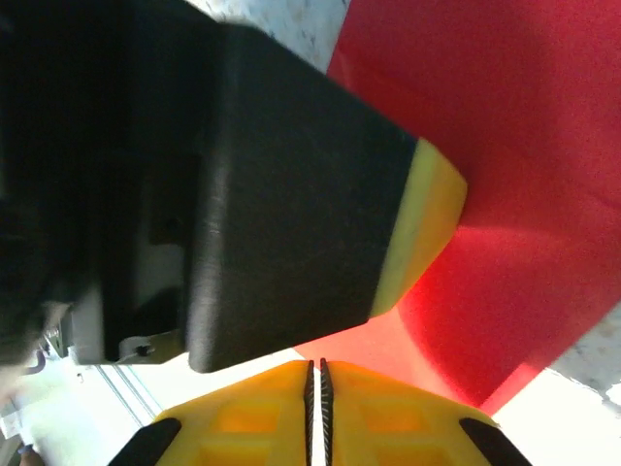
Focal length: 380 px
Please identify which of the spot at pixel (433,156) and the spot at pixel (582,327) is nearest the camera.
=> spot at pixel (433,156)
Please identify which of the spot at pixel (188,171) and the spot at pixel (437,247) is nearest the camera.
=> spot at pixel (188,171)
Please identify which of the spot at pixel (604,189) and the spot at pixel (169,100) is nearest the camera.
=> spot at pixel (169,100)
